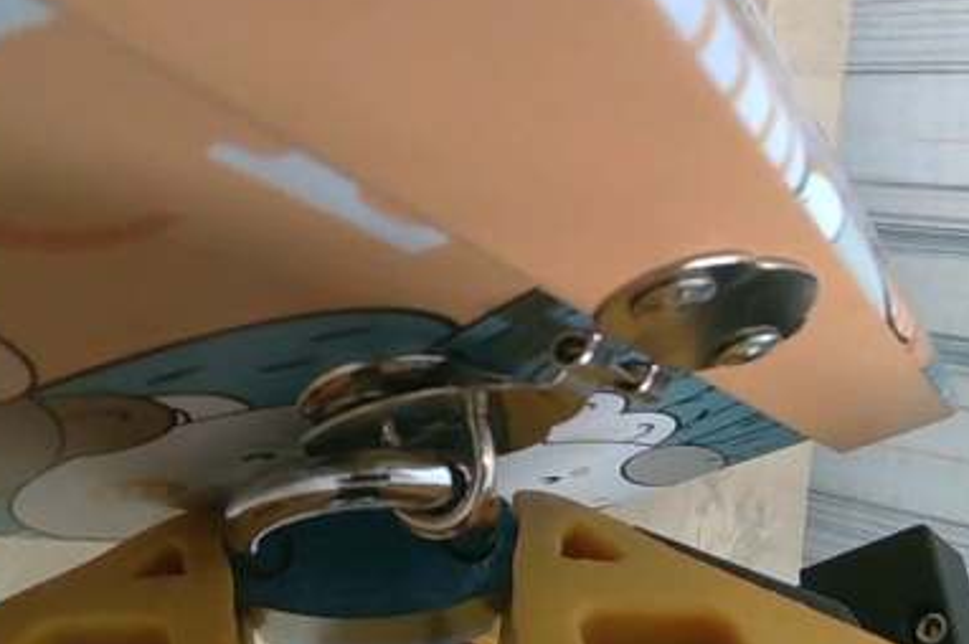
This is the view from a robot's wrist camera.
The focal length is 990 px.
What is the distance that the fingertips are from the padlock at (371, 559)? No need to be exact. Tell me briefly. roughly 14 millimeters
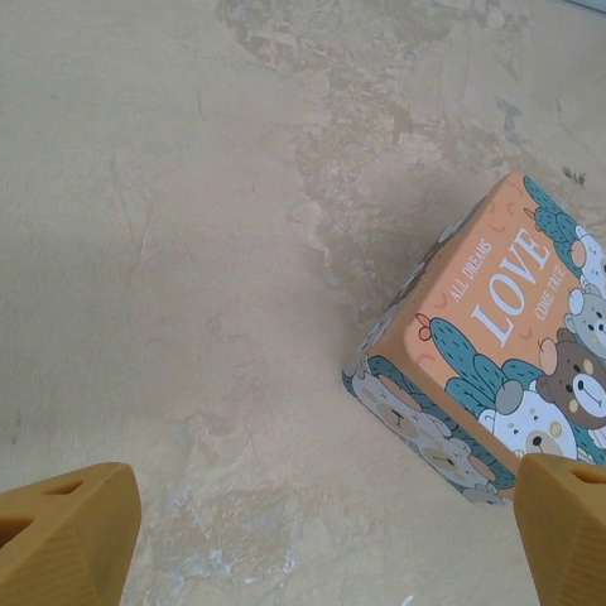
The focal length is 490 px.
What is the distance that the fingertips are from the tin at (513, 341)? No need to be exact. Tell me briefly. roughly 199 millimeters
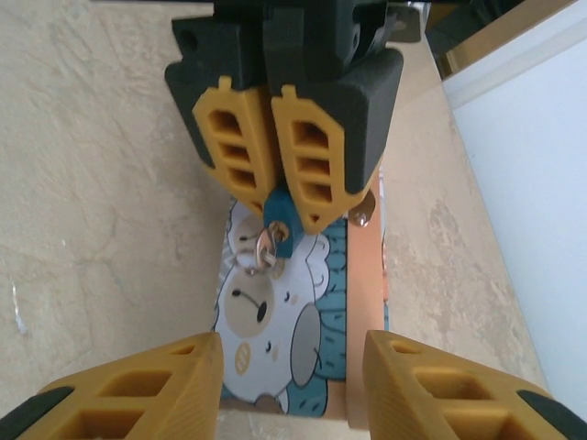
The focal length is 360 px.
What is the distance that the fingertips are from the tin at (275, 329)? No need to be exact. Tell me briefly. roughly 43 millimeters
